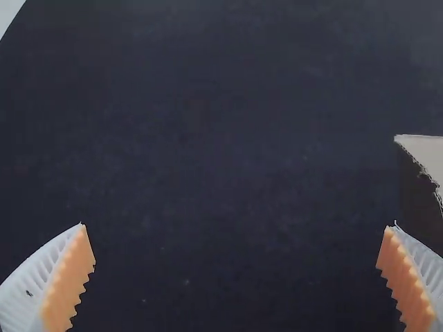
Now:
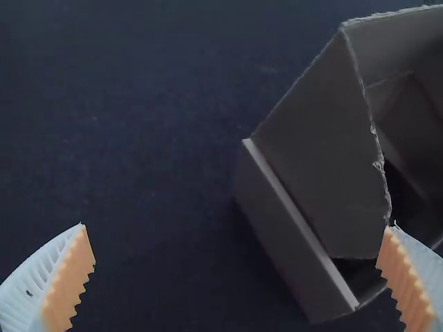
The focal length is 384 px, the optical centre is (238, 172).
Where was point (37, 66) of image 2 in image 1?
[119, 167]
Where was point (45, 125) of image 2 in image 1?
[120, 265]
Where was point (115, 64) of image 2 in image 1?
[226, 206]
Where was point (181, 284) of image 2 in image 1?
out of view
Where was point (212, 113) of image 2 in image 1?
[333, 310]
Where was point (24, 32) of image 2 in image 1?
[108, 102]
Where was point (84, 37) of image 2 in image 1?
[188, 145]
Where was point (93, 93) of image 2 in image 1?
[191, 242]
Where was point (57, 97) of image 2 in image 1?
[142, 229]
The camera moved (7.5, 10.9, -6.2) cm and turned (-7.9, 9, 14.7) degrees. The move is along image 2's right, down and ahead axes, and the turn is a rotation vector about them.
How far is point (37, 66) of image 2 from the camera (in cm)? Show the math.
In image 1: (119, 167)
Lens distortion: too large to triangulate
Depth ≈ 36.9 cm
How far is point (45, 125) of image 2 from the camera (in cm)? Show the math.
In image 1: (120, 265)
Lens distortion: too large to triangulate
Depth ≈ 33.4 cm
